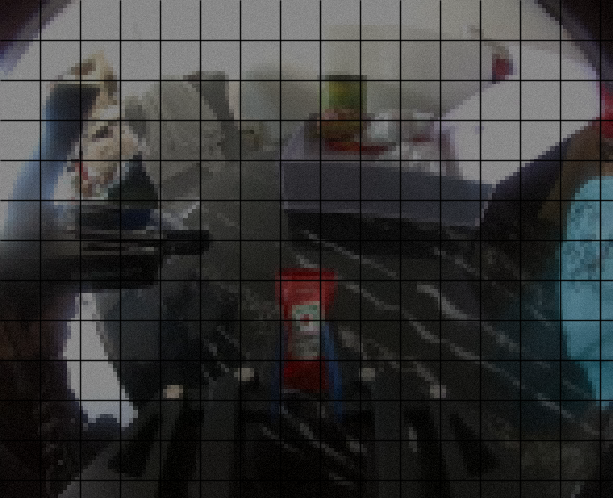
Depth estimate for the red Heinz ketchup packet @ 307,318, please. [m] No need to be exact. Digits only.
0.12
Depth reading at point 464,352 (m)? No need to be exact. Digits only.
0.13
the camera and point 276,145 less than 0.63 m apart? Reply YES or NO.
YES
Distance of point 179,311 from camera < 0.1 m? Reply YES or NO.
NO
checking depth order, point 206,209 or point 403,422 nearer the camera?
point 403,422
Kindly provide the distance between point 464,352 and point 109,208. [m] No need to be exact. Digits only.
0.29
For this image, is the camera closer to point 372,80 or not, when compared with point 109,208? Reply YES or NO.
NO
